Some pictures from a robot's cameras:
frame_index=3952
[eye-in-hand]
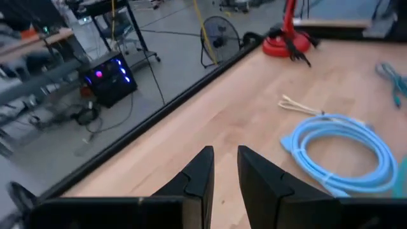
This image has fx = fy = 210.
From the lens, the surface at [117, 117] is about 7.5 ft away.
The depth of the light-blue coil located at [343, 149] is 1.1 ft.
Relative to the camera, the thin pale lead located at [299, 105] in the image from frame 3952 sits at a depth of 1.5 ft.
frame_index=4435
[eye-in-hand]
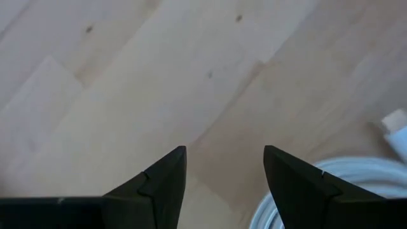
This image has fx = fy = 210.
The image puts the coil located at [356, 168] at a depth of 0.4 ft.
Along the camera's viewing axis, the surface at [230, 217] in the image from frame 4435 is 0.5 ft out.
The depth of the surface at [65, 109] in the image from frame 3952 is 8.5 ft.
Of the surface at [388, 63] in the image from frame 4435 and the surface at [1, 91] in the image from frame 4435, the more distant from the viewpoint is the surface at [1, 91] in the image from frame 4435.
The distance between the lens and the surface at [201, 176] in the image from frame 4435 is 0.5 ft.
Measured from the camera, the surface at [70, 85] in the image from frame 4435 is 0.5 ft away.
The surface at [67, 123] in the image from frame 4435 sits 0.5 ft from the camera.
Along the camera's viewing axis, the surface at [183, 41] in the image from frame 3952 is 12.2 ft out.
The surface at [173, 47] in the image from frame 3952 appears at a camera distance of 11.8 ft.
